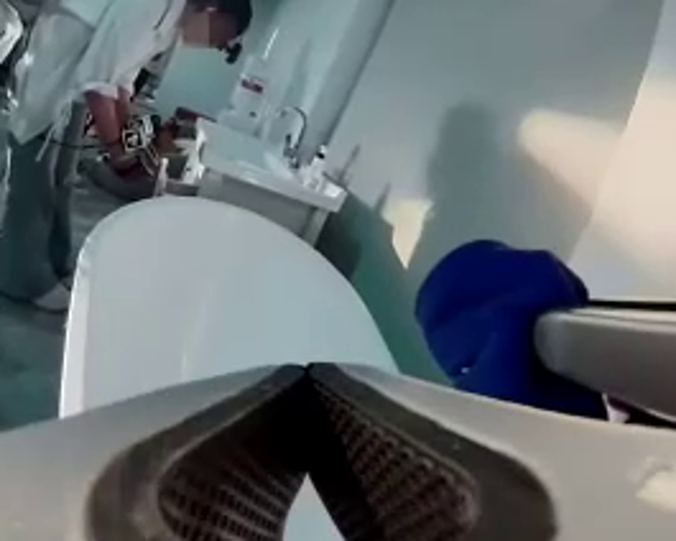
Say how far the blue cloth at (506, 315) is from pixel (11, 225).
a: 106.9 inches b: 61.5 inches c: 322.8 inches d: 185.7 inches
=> b
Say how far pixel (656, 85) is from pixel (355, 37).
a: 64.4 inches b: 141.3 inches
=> a
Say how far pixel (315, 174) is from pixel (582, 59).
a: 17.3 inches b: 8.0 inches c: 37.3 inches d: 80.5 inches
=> c
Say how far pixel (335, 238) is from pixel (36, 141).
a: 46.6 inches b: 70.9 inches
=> a
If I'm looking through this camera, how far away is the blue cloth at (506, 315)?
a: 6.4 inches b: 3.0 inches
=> a
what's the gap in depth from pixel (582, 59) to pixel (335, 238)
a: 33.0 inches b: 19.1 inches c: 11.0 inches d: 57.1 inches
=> a
